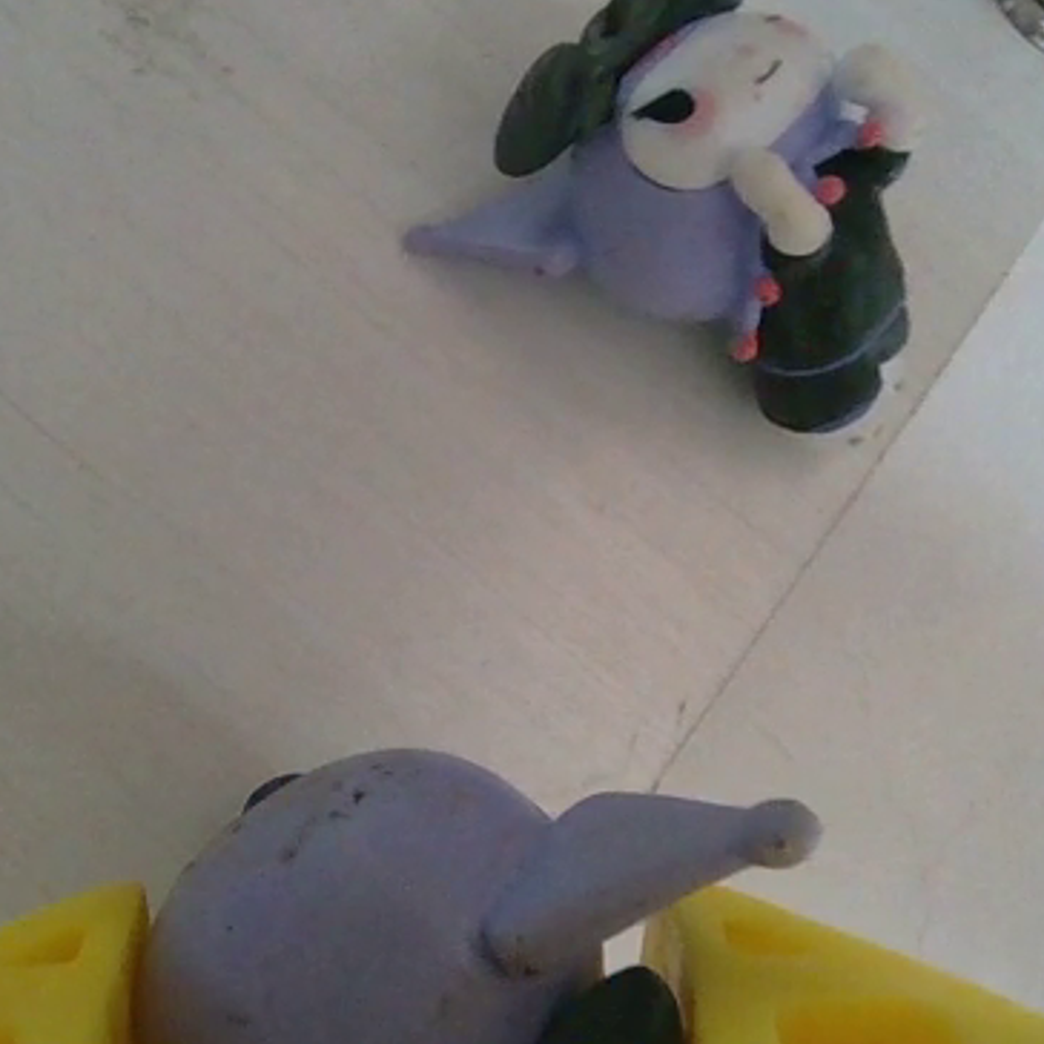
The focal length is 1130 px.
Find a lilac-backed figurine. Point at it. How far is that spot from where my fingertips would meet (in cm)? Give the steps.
Where the fingertips would meet: pixel (401, 954), depth: about 9.4 cm
Lilac-backed figurine: pixel (729, 170), depth: about 11.8 cm
Forward = object depth - fingertip depth = 11.8 - 9.4 = 2.4 cm
Right of the fingertips: about 3.5 cm
Down from the fingertips: about -7.3 cm
Distance = sqrt(forward^2 + right^2 + down^2) = sqrt(2.4^2 + 3.5^2 + (-7.3)^2) = 8.4 cm
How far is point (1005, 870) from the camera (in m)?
0.210
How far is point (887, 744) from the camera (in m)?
0.212
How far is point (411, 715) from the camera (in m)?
0.132
